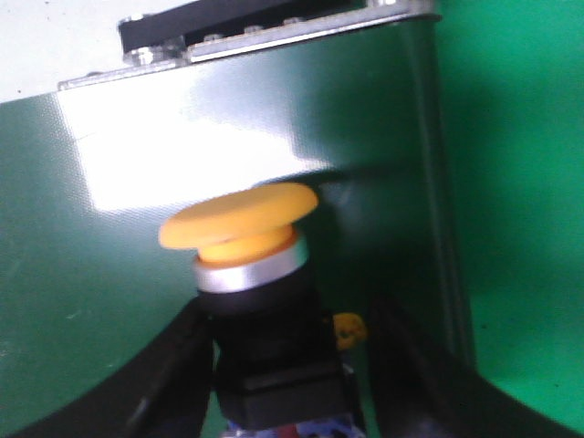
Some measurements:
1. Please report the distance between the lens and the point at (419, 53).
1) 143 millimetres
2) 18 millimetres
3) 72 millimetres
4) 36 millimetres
1
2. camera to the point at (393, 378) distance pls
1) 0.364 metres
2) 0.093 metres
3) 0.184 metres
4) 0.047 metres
2
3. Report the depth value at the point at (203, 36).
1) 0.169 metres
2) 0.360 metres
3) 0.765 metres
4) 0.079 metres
1
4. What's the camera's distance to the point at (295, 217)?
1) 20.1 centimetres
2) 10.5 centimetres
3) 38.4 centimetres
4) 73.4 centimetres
2
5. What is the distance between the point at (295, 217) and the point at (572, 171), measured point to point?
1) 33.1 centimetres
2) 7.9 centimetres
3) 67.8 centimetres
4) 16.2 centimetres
4
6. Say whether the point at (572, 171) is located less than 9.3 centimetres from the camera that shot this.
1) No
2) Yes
1
